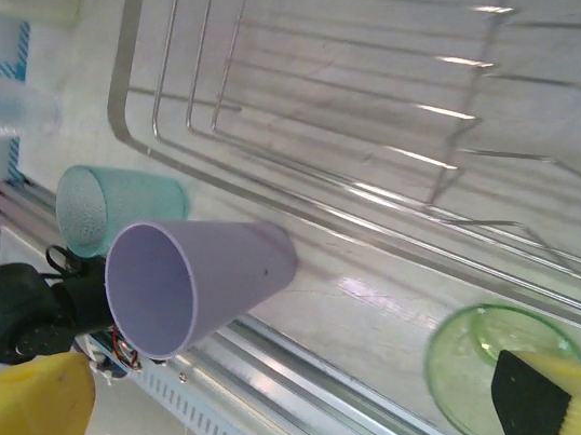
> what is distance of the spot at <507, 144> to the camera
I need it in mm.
260 millimetres
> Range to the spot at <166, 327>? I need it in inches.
11.2 inches
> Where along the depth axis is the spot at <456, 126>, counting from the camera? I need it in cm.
27.6 centimetres
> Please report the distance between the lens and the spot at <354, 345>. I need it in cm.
32.9 centimetres
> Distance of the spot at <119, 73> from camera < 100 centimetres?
yes
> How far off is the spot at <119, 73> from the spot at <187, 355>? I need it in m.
0.310 metres
